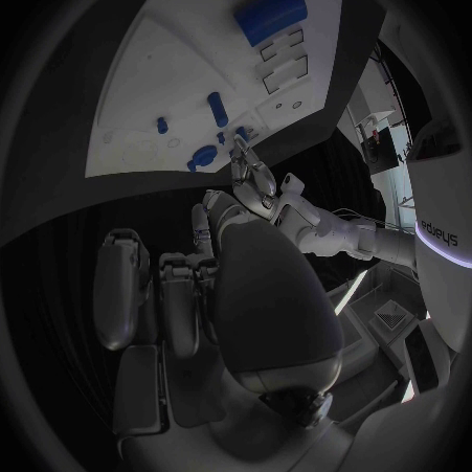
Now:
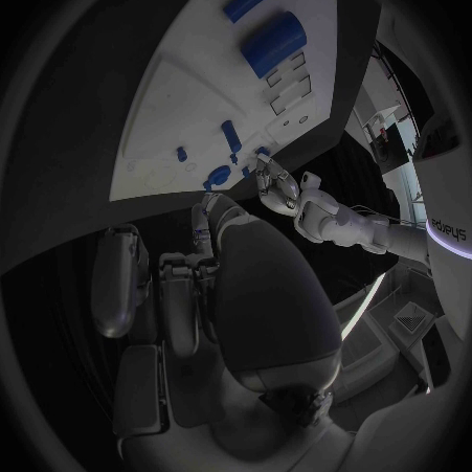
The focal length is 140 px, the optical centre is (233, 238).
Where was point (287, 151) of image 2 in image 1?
[277, 137]
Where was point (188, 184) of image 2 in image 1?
[171, 163]
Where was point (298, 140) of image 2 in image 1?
[290, 128]
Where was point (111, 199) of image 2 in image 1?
[87, 175]
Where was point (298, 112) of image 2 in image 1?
[292, 95]
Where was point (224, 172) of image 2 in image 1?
[210, 152]
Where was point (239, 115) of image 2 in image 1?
[228, 88]
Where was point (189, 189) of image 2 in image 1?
[172, 169]
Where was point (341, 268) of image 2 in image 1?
[325, 261]
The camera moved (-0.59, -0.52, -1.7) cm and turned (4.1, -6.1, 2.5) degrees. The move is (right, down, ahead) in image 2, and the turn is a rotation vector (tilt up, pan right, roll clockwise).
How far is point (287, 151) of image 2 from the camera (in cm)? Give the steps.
Match in image 1: (277, 137)
Lens distortion: too large to triangulate
Depth by eye ≈ 41.0 cm
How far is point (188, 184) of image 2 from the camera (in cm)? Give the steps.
Match in image 1: (171, 163)
Lens distortion: too large to triangulate
Depth by eye ≈ 32.0 cm
